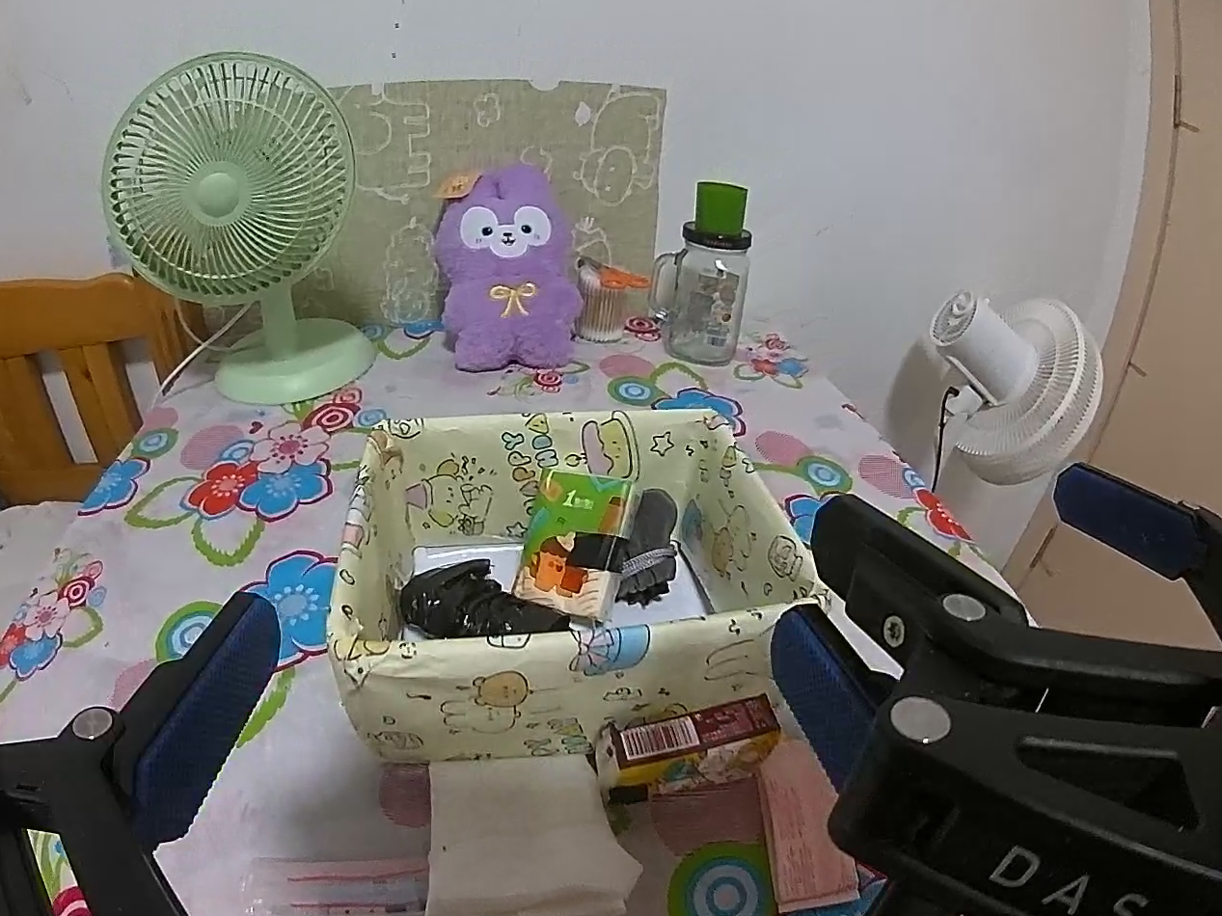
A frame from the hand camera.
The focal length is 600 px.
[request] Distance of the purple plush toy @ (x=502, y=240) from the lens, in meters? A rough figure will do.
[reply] 0.56
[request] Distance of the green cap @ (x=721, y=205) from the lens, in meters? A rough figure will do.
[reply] 0.53
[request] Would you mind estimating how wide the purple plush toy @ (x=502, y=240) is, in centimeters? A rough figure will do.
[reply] 12
